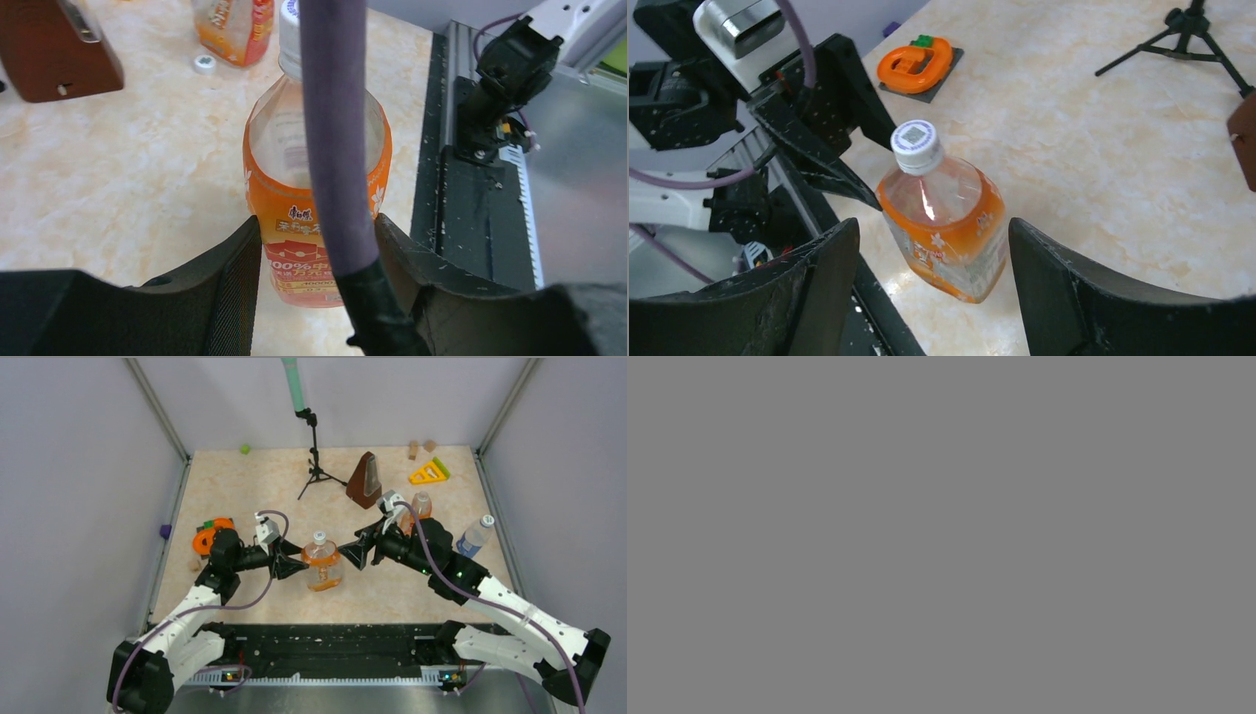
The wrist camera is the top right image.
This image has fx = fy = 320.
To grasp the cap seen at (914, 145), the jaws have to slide left.
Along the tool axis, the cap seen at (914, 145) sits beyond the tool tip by 0.06 m.
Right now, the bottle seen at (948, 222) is 0.07 m from the gripper tips.
